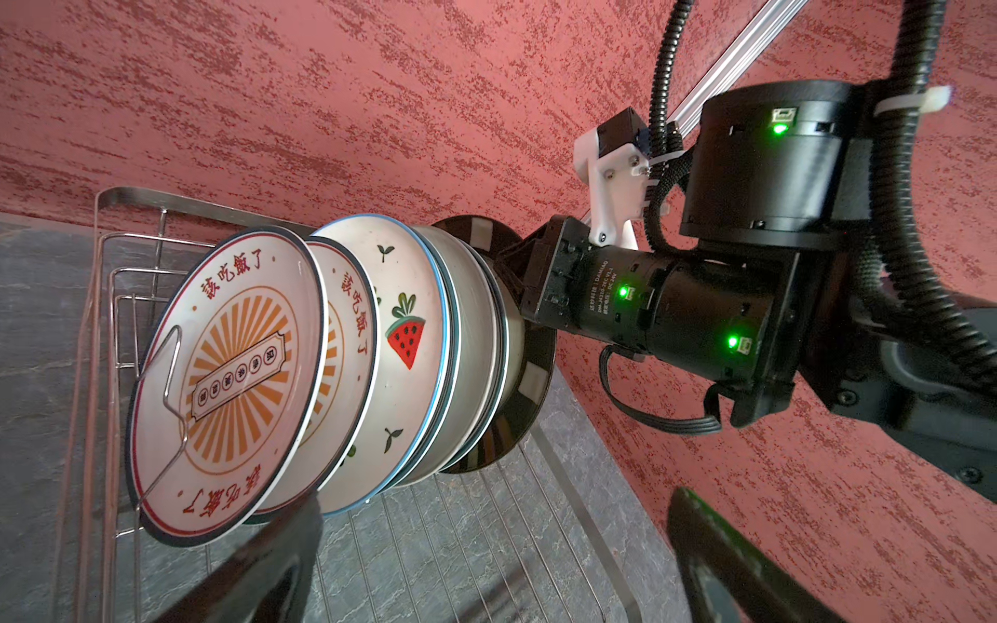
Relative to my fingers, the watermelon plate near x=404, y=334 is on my left.
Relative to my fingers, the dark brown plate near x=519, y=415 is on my right.
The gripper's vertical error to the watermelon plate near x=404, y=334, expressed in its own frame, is 38 mm down.
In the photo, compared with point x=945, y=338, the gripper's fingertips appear lower.
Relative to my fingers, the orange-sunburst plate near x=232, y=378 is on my left.
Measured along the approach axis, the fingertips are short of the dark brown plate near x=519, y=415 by 154 mm.
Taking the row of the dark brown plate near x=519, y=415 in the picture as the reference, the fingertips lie below it.
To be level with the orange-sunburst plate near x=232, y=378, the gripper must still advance 119 mm.
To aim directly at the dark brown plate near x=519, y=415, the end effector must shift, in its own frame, down.
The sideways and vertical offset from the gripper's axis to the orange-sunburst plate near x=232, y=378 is 168 mm left and 50 mm down.
